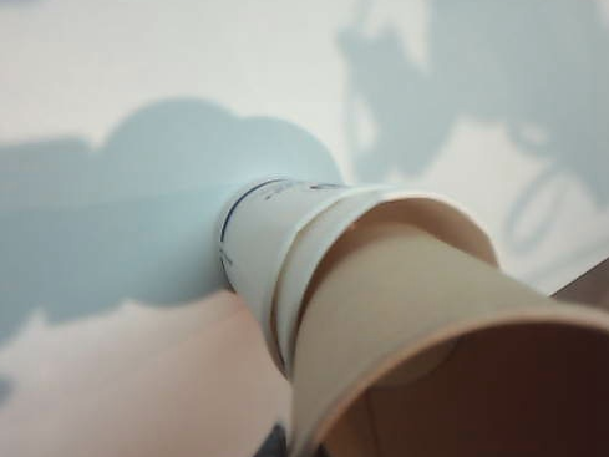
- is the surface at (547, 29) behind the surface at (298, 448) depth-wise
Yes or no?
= yes
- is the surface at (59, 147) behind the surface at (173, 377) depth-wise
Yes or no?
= no
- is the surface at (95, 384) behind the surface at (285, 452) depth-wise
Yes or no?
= yes
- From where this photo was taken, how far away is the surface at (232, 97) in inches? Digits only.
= 9.2
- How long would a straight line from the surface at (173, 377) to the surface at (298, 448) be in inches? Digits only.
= 6.8
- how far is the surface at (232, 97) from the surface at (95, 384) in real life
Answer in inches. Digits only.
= 5.0
